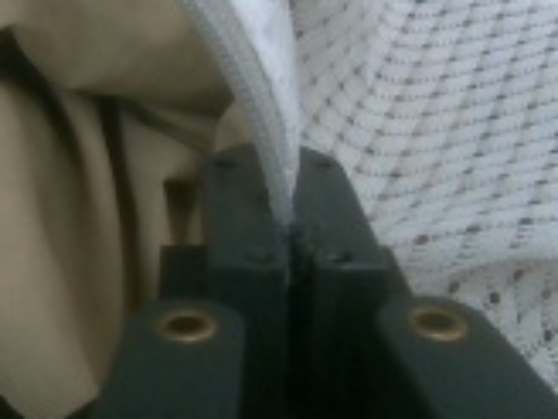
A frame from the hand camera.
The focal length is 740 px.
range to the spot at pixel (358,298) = 8 cm
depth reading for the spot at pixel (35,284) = 14 cm
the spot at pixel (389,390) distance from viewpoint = 7 cm
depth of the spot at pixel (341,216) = 9 cm
